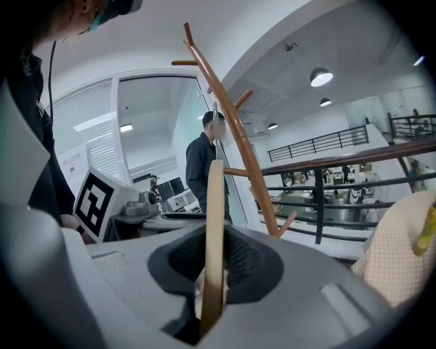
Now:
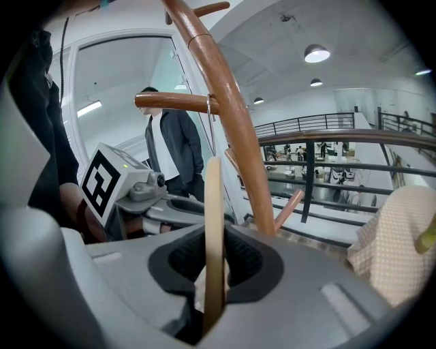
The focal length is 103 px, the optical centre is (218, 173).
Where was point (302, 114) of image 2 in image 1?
[315, 134]
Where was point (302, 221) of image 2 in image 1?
[316, 242]
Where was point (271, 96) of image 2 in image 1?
[284, 120]
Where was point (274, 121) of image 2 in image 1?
[289, 144]
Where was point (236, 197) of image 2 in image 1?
[254, 221]
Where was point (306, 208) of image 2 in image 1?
[320, 229]
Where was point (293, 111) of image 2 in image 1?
[307, 132]
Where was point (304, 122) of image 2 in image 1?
[318, 142]
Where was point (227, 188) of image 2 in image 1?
[245, 211]
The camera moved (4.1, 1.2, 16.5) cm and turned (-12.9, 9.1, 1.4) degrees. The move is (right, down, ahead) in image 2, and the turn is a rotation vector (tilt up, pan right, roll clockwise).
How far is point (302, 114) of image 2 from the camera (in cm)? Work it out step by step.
Same point in image 1: (315, 134)
Lens distortion: too large to triangulate
Depth by eye ≈ 439.5 cm
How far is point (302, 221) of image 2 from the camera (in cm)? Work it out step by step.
Same point in image 1: (316, 242)
Lens distortion: too large to triangulate
Depth by eye ≈ 87.5 cm
